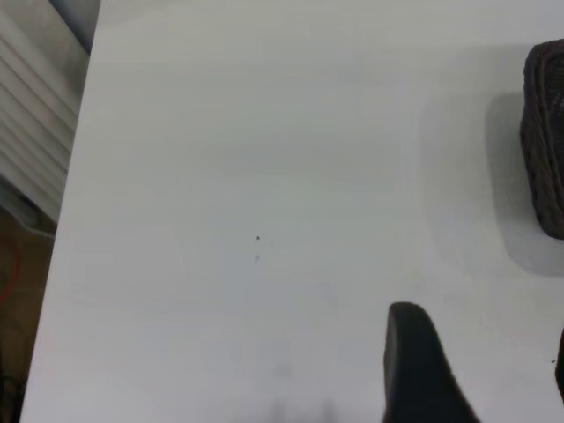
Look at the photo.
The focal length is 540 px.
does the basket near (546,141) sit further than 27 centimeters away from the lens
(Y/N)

Y

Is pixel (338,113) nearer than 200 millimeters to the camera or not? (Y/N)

N

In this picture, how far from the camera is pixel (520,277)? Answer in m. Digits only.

0.518

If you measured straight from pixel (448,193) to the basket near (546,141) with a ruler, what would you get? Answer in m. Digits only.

0.110

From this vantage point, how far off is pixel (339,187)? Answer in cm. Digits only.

56.5

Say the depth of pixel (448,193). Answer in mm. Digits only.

554

